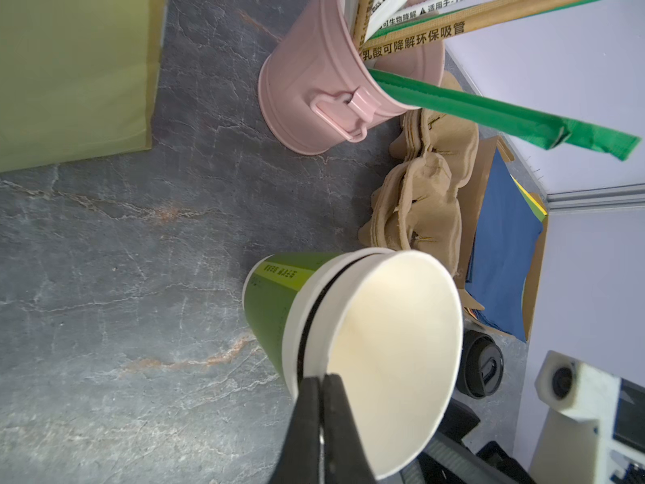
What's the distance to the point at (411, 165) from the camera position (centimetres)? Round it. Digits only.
25
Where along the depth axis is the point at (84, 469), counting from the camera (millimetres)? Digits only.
170
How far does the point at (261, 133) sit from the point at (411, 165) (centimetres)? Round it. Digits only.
14
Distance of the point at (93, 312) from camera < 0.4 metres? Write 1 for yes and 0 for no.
1
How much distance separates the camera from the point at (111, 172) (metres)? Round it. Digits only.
0.18
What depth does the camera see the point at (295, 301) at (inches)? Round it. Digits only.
5
